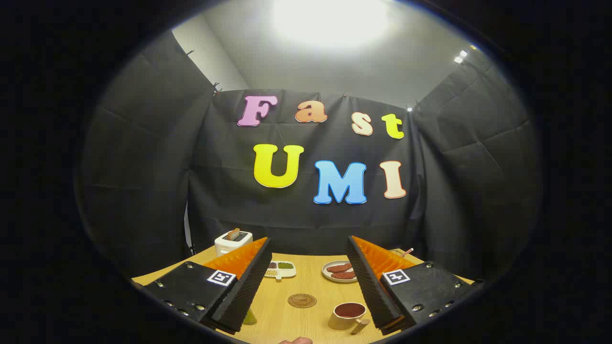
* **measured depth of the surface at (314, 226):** 33.0 inches
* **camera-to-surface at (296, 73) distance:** 58.7 inches
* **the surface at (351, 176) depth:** 36.1 inches
